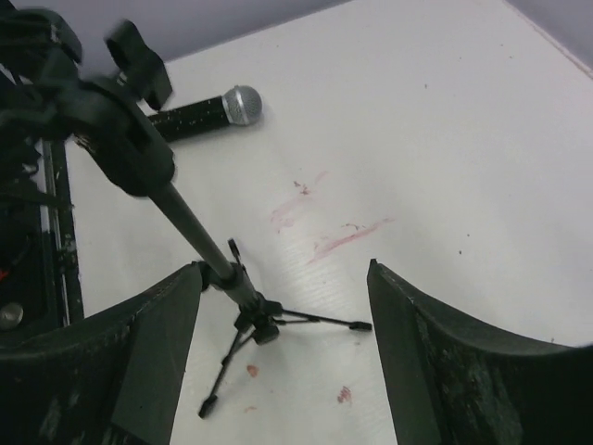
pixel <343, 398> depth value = 0.340 m
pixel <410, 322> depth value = 0.094 m
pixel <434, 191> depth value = 0.429 m
